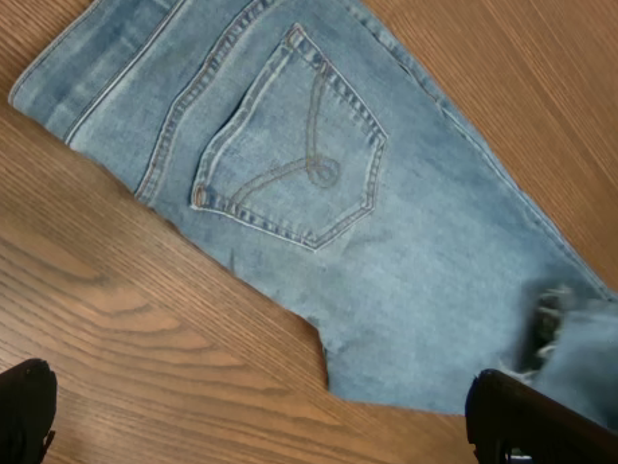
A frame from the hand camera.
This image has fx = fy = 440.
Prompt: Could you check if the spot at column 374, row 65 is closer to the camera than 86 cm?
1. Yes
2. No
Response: 1. Yes

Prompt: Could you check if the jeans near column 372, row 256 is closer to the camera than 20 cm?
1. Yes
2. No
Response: 2. No

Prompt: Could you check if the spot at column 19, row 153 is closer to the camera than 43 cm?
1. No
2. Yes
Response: 2. Yes

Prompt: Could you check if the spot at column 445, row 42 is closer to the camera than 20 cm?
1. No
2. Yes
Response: 1. No

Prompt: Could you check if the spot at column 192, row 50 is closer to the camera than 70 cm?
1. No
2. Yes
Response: 2. Yes

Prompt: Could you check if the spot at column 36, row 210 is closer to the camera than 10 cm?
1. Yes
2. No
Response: 2. No

